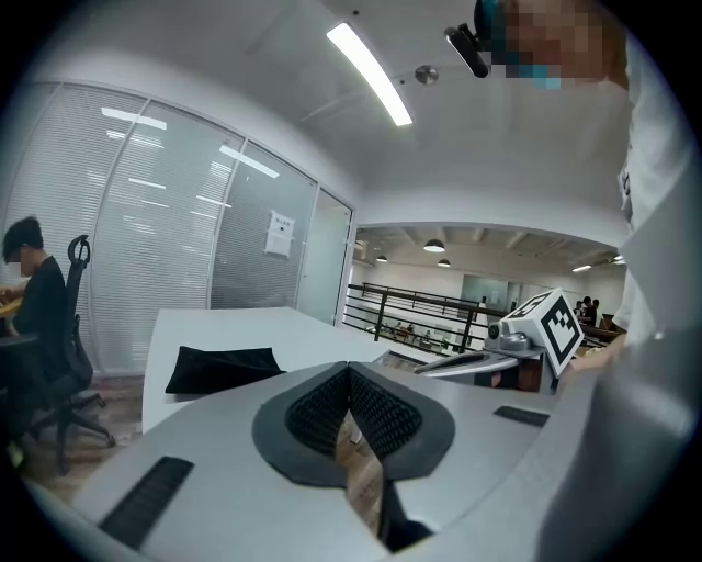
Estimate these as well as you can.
Operator: Would you say the spot at pixel (373, 179) or the spot at pixel (294, 183) is farther from the camera?
Robot: The spot at pixel (373, 179)
Operator: What's the camera's distance to the spot at pixel (273, 204)? Report lengths in cm. Round it.
Robot: 161 centimetres
Operator: From the camera, how far is the spot at pixel (270, 261)? Report lengths in cm. Round it.
Robot: 169 centimetres
